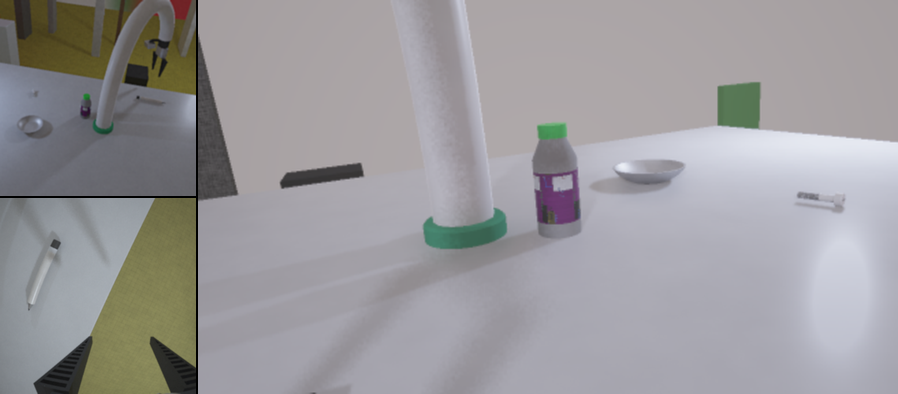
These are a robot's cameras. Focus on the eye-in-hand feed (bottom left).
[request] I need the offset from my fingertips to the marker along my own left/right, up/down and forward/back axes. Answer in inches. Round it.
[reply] 5 inches left, 4 inches up and 2 inches forward, relative to the hand.
